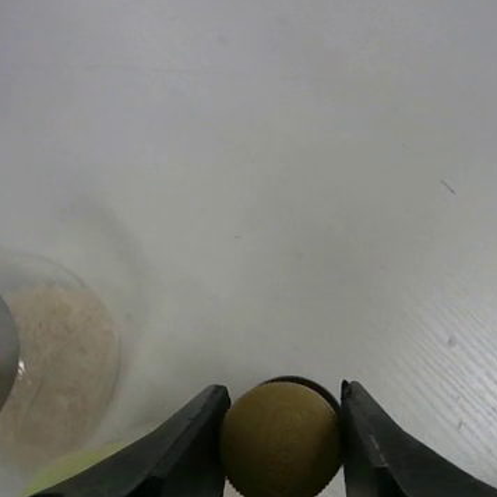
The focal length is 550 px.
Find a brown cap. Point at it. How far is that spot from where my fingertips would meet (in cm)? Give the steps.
Where the fingertips would meet: at (284, 395), depth ≈ 14.9 cm
Brown cap: at (281, 446), depth ≈ 12.0 cm
Ahead = object depth − fingertip depth = 12.0 − 14.9 = -2.9 cm
Right of the fingertips ≈ 0.0 cm
Down from the fingertips ≈ 0.7 cm
Distance = √(ahead² + right² + down²) = √((-2.9)² + 0.0² + 0.7²) = 3.0 cm
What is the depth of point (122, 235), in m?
0.288
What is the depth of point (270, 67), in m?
0.303
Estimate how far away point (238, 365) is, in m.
0.277
